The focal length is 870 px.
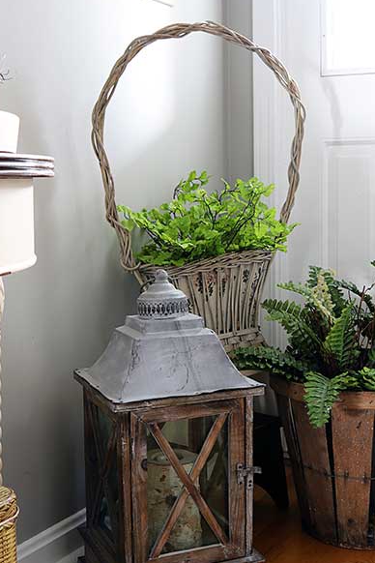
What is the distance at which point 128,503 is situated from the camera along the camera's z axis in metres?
1.30

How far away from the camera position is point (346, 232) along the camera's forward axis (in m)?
2.07

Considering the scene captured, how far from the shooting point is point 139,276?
5.41ft

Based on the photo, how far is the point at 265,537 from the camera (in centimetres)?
172

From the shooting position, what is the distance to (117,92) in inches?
68.6

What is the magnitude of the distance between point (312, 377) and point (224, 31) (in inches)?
26.3

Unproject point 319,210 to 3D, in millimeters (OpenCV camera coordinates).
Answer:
(319, -172, 2092)

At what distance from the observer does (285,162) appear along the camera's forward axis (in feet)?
6.92

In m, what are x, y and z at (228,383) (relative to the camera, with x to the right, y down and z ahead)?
(0.06, 0.16, 1.36)

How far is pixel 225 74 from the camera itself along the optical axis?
217 cm

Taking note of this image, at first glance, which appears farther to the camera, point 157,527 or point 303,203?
point 303,203

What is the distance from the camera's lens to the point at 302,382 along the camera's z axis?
5.37ft

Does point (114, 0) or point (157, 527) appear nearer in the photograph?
point (157, 527)

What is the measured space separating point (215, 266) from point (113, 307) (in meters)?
0.24

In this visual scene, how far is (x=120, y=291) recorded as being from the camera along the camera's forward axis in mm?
1777

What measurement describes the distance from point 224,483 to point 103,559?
234 mm

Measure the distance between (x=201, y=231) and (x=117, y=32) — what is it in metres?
0.44

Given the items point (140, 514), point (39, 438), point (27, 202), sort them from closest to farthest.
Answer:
point (27, 202)
point (140, 514)
point (39, 438)

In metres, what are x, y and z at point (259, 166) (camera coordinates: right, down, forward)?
(0.18, -0.28, 2.12)

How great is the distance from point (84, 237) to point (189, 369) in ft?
1.41

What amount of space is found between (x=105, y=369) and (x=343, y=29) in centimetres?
109

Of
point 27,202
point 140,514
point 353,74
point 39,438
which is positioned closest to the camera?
point 27,202

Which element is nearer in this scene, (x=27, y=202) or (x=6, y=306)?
(x=27, y=202)
